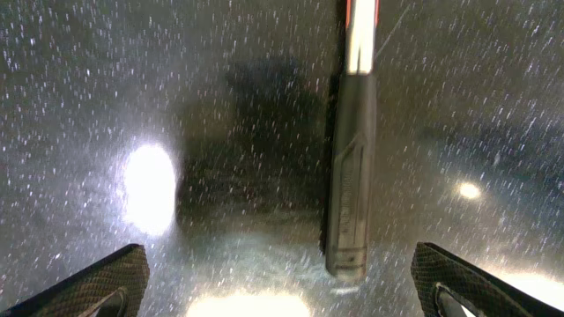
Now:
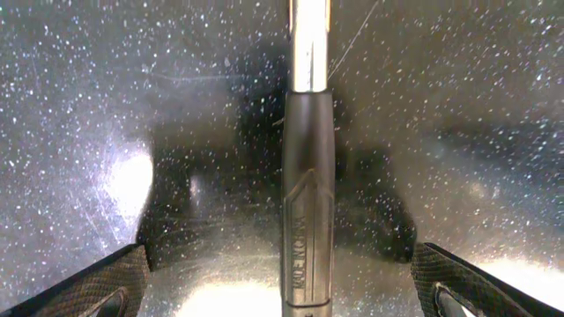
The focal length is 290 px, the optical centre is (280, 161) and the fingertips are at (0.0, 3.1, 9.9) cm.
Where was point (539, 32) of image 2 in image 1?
[532, 29]
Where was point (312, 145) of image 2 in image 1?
[361, 113]
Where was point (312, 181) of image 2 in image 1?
[360, 143]
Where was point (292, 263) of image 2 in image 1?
[339, 213]
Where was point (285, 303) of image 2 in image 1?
[331, 248]
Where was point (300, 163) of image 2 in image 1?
[352, 127]
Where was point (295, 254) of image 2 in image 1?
[342, 205]
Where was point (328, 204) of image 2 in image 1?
[370, 164]
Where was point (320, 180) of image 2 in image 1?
[366, 142]
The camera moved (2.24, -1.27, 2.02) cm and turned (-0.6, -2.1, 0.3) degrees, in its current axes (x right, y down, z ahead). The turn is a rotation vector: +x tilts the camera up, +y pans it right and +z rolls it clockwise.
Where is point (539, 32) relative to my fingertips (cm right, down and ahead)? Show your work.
Same point in image 1: (532, 29)
Lens distortion: small
With the camera's turn undone = (532, 29) rotated by (0.6, 2.1, -0.3) degrees = (552, 19)
Shift in x = 552 - 539 = 13 px
Pixels from centre = 552 - 280 = 272 px
Depth = (focal length × move right - pixels from centre × move ahead) / shift = (290 × 2.24 - 272 × 2.02) / 13 = (649.6 - 549.44) / 13 = 100.16 / 13 = 7.7 cm
Right of the camera = (x - centre x) × depth / focal length = (539 - 280) × 7.7 / 290 = 6.9 cm
Down from the camera = (y - centre y) × depth / focal length = (32 - 161) × 7.7 / 290 = -3.4 cm
From the fingertips = (right, down, depth) - fingertips = (6.9, -3.4, 7.7) - (0.0, 3.1, 9.9) = (6.9, -6.5, -2.2) cm
Between the fingers? no
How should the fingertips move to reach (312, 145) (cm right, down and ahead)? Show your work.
Same point in image 1: (361, 113)
Lens distortion: small
With the camera's turn undone = (361, 113) rotated by (0.6, 2.1, -0.3) degrees = (372, 109)
Shift in x = 372 - 312 = 60 px
Pixels from centre = 372 - 280 = 92 px
Depth = (focal length × move right - pixels from centre × move ahead) / shift = (290 × 2.24 - 92 × 2.02) / 60 = (649.6 - 185.84) / 60 = 463.76 / 60 = 7.7 cm
Right of the camera = (x - centre x) × depth / focal length = (312 - 280) × 7.7 / 290 = 0.8 cm
Down from the camera = (y - centre y) × depth / focal length = (145 - 161) × 7.7 / 290 = -0.4 cm
From the fingertips = (right, down, depth) - fingertips = (0.8, -0.4, 7.7) - (0.0, 3.1, 9.9) = (0.8, -3.5, -2.2) cm
Between the fingers? no
